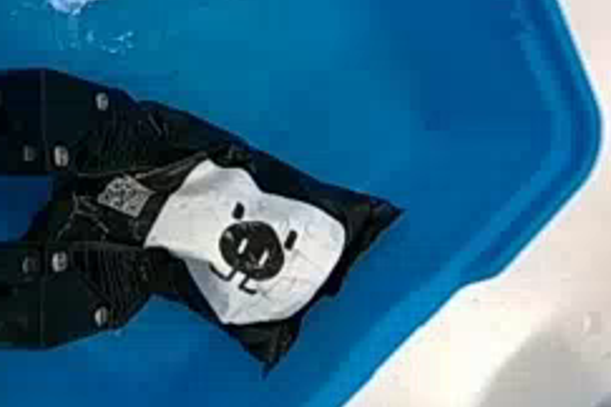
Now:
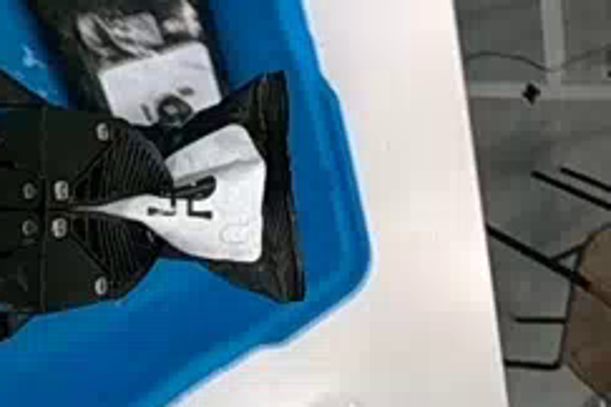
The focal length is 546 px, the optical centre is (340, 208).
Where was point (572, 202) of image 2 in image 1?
out of view
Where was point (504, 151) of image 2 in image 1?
out of view
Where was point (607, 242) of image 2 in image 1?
out of view
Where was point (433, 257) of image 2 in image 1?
out of view
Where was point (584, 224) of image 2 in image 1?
out of view
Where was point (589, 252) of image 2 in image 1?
out of view
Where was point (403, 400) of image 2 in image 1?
out of view
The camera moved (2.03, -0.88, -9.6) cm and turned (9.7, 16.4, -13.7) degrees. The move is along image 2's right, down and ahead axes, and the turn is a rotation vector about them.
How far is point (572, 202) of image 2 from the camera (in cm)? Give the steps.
Match in image 1: out of view, so can't triangulate
Estimated depth ≈ 212.4 cm
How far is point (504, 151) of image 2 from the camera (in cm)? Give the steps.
Match in image 1: out of view, so can't triangulate
Estimated depth ≈ 178.9 cm
